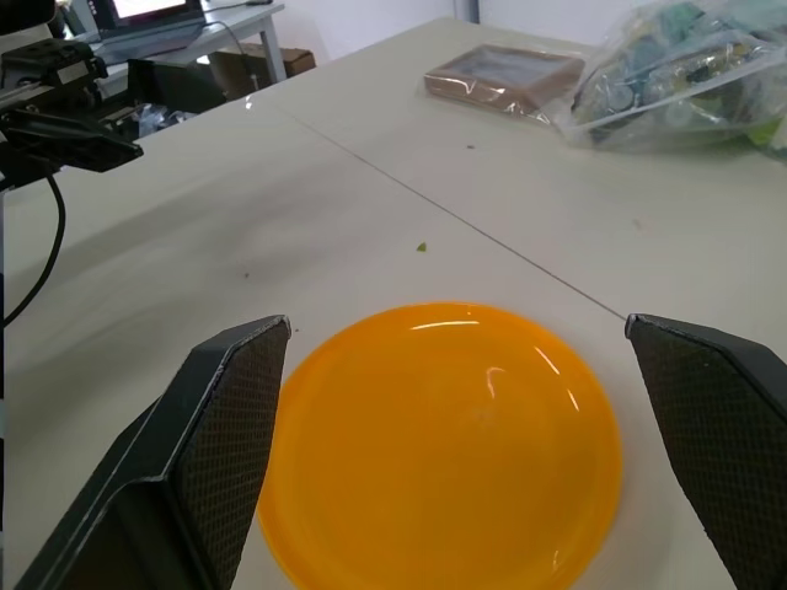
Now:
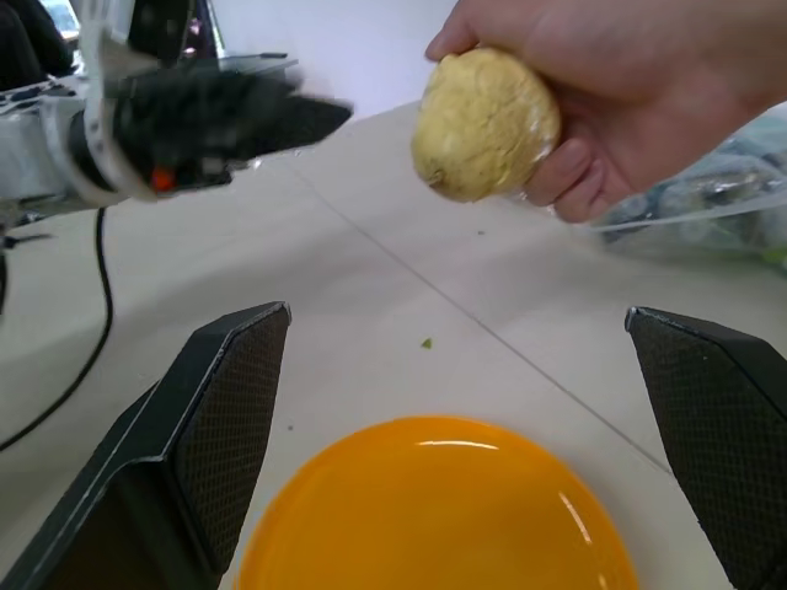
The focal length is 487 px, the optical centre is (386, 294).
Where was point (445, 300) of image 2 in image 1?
[438, 208]
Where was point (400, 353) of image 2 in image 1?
[396, 258]
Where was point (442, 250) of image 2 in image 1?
[433, 164]
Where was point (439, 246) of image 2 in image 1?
[431, 161]
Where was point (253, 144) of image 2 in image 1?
moved
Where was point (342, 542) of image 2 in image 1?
[349, 414]
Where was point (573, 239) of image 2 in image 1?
[562, 142]
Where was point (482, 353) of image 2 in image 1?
[475, 250]
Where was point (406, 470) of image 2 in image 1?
[405, 351]
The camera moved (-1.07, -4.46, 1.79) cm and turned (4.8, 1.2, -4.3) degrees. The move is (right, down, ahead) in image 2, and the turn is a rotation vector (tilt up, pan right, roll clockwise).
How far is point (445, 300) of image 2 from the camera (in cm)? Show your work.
Match in image 1: (438, 208)
Lens distortion: small
Without the rotation = (438, 208) rotated by (-4.8, -1.2, 4.3) degrees = (432, 253)
Parallax in y = 253 - 300 = -47 px
Pixels from centre = 253 - 294 = -41 px
Depth = (focal length · move down - pixels from centre · move ahead) / parallax = (487 · (-4.46) - (-41) · 1.79) / (-47) = (-2172.02 - (-73.39)) / (-47) = -2098.63 / (-47) = 44.7 cm
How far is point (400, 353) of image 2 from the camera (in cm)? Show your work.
Match in image 1: (396, 258)
Lens distortion: small
Without the rotation = (396, 258) rotated by (-4.8, -1.2, 4.3) degrees = (387, 299)
Parallax in y = 299 - 353 = -54 px
Pixels from centre = 299 - 294 = 5 px
Depth = (focal length · move down - pixels from centre · move ahead) / parallax = (487 · (-4.46) - 5 · 1.79) / (-54) = (-2172.02 - 8.95) / (-54) = -2180.97 / (-54) = 40.4 cm
